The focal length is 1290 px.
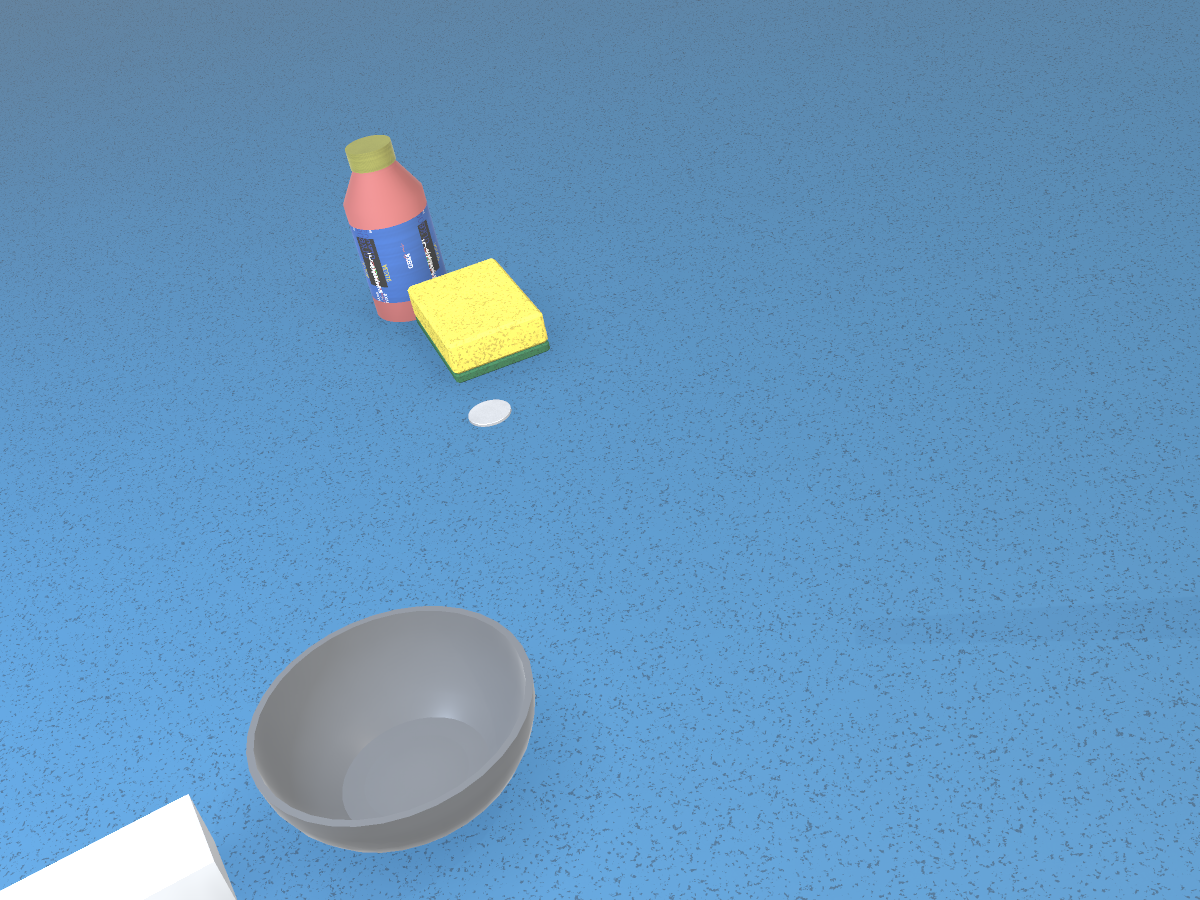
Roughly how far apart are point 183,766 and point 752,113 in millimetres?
716

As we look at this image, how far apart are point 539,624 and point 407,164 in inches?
24.29

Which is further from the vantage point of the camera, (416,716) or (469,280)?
(469,280)

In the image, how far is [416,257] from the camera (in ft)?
2.792

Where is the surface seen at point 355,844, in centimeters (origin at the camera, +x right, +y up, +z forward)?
(-9.0, -14.5, 47.5)

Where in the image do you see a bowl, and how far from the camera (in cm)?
(394, 728), 55.8 cm

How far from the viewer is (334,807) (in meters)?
0.524

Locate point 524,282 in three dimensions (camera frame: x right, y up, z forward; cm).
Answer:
(-5.2, 11.5, 88.9)

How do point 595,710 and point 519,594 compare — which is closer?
point 595,710

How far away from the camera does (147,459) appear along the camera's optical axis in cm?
78.8

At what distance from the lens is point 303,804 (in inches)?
20.27

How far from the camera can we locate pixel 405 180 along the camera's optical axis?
83.5 centimetres

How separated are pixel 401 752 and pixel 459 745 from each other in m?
0.025

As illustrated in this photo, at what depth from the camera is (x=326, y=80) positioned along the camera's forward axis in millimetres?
1343

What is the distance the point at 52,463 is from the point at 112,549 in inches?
4.82

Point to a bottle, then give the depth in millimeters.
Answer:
(390, 226), 833 millimeters

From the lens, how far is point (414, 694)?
1.849 feet

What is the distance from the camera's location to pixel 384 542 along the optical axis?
67.6 cm

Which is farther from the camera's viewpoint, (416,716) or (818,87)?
(818,87)
